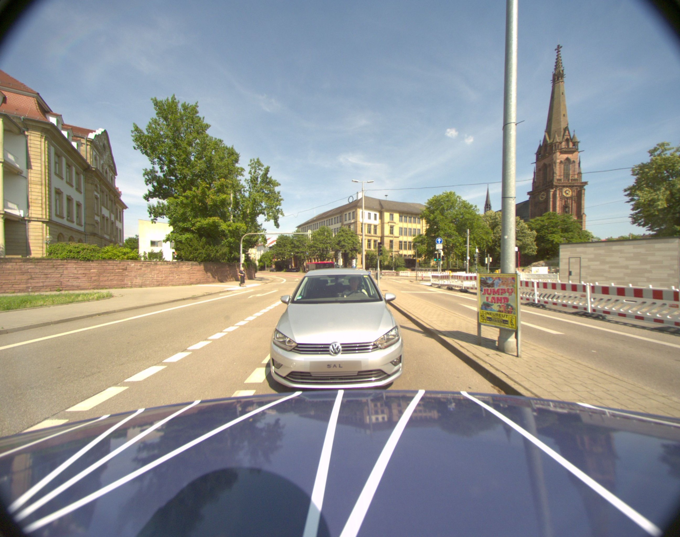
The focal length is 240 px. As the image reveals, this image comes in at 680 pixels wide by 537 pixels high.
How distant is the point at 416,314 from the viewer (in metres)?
7.77

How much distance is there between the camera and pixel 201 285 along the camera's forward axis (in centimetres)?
2368

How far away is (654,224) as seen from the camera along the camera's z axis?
114 ft

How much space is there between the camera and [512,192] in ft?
11.8

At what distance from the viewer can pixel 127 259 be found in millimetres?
18990

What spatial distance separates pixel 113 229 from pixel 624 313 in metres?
63.1

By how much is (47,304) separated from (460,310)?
16.7 m

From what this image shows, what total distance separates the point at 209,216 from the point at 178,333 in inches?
902

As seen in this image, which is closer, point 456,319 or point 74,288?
point 456,319

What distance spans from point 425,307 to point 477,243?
57.9m

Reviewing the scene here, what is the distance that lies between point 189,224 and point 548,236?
8692 cm

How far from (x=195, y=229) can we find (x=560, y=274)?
100 ft

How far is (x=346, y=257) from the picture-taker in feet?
210

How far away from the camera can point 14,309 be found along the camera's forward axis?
902 cm

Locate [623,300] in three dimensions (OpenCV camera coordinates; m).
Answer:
(8.15, 0.84, 6.88)

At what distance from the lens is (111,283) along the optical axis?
18000mm

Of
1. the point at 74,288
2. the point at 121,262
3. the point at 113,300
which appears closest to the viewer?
the point at 113,300

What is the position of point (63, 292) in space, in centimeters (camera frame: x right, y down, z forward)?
(-1869, 145, 1608)

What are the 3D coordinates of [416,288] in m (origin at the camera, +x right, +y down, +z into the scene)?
(6.28, 1.44, 19.82)

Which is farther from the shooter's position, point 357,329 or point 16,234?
point 16,234

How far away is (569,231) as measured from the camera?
70.4m

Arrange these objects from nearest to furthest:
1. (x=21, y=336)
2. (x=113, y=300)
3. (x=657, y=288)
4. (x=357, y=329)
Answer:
1. (x=357, y=329)
2. (x=21, y=336)
3. (x=657, y=288)
4. (x=113, y=300)

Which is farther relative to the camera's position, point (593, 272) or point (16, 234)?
point (16, 234)
